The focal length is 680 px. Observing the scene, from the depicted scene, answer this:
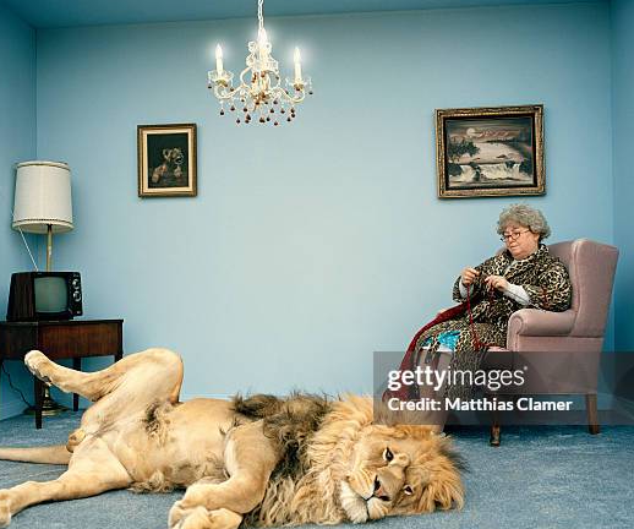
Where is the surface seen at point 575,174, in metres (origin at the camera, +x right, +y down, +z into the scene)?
(1.65, -0.57, 4.40)

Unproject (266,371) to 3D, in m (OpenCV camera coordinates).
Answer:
(-0.34, 0.71, 4.49)

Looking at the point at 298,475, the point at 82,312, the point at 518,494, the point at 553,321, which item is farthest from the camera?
the point at 82,312

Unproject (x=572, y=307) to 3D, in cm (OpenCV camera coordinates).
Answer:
(127, 22, 341)

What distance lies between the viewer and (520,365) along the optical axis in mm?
3313

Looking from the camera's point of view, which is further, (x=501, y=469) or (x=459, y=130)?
(x=459, y=130)

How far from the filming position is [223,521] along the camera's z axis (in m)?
1.69

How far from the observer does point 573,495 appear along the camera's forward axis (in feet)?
7.48

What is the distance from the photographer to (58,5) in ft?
14.3

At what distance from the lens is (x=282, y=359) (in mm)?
4497

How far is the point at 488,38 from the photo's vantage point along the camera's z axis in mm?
4507

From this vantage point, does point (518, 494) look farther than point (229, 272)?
No

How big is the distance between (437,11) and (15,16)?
2.75 m

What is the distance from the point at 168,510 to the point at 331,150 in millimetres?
2956

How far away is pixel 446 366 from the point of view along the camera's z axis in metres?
3.41

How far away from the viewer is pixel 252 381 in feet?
14.7

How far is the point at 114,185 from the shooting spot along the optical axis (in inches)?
183

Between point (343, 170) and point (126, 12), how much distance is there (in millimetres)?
1745

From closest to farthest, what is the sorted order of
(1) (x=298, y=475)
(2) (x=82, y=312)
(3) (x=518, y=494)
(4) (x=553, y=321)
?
(1) (x=298, y=475), (3) (x=518, y=494), (4) (x=553, y=321), (2) (x=82, y=312)

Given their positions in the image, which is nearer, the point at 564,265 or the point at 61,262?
the point at 564,265

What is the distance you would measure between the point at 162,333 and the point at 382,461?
3033 mm

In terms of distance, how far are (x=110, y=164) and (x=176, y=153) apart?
0.47m

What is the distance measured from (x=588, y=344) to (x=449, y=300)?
45.3 inches
